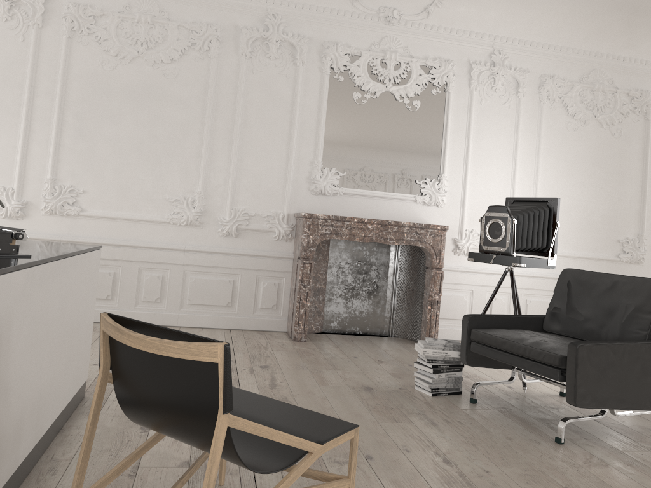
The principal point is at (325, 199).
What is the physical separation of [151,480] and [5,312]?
3.26 feet

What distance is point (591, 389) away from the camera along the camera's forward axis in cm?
314

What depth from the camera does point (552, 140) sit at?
653cm

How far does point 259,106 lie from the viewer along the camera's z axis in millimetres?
5868

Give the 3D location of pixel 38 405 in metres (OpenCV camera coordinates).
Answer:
(-1.18, 0.85, 2.31)

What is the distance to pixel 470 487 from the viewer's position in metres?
2.52

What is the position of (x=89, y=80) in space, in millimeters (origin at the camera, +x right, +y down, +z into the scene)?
(-2325, -1172, 5548)

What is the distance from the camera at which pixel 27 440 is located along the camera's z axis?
2210 mm

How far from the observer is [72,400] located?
9.77ft

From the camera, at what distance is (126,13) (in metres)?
5.63

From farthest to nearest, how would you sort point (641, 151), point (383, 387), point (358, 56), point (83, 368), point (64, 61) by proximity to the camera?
1. point (641, 151)
2. point (358, 56)
3. point (64, 61)
4. point (383, 387)
5. point (83, 368)

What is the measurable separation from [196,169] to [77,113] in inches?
49.9

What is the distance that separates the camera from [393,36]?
243 inches

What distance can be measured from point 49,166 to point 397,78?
12.0ft

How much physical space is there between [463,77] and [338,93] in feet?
4.79

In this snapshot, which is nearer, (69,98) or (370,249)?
(69,98)

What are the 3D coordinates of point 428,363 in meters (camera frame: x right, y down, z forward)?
(0.73, 1.17, 3.98)

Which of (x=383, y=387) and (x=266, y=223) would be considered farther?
(x=266, y=223)

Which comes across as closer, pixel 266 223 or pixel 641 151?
pixel 266 223

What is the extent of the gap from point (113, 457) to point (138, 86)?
398cm

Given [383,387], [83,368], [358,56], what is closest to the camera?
[83,368]

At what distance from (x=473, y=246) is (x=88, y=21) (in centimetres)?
465

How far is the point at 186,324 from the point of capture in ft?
18.4
